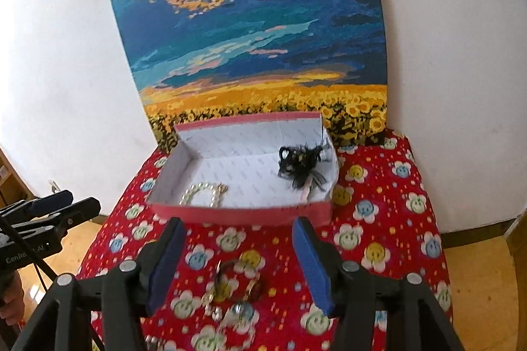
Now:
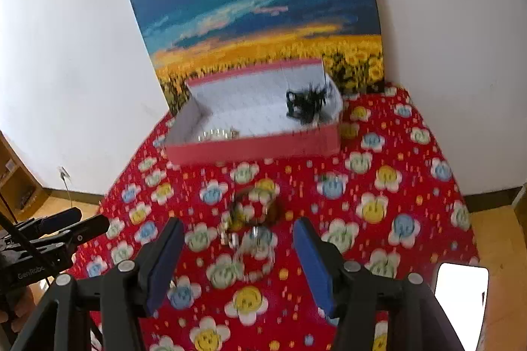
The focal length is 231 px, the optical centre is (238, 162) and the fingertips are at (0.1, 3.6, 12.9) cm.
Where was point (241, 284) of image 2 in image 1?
out of view
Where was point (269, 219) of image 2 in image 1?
[252, 297]
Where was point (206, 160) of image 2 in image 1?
[193, 220]
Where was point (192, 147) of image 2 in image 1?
[178, 208]
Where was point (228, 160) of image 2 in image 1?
[215, 223]
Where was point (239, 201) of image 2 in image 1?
[224, 271]
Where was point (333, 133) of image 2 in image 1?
[324, 207]
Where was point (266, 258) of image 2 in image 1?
[247, 333]
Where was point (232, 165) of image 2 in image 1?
[219, 229]
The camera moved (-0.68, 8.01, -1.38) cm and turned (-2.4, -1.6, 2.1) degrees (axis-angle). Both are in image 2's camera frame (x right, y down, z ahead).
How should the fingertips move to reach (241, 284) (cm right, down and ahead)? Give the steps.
In image 1: out of view, so can't triangulate
Depth by eye: about 20.9 cm
Right of the camera: about 0.3 cm
Down from the camera: about 12.3 cm
From the fingertips = (right, down, depth) - fingertips = (0.3, 12.3, 20.9) - (0.1, 3.6, 12.9) = (0.2, 8.7, 8.0) cm
Between the fingers? no
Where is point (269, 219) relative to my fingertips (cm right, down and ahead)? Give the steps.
In image 1: (252, 297)
Lens distortion: too large to triangulate
Depth by eye: about 25.1 cm
Right of the camera: about 3.5 cm
Down from the camera: about 6.3 cm
From the fingertips = (right, down, depth) - fingertips = (3.5, 6.3, 25.1) - (0.1, 3.6, 12.9) = (3.4, 2.7, 12.2) cm
Between the fingers? no
